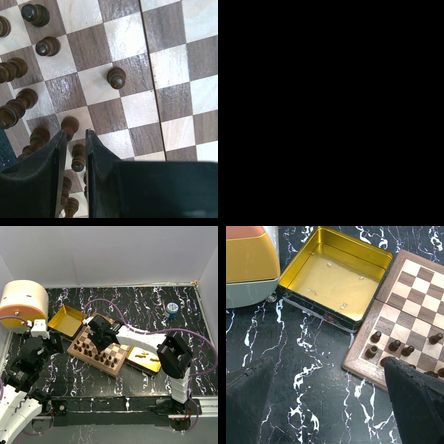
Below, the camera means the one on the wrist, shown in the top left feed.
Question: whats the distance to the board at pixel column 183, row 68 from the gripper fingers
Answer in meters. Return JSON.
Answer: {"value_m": 0.101}

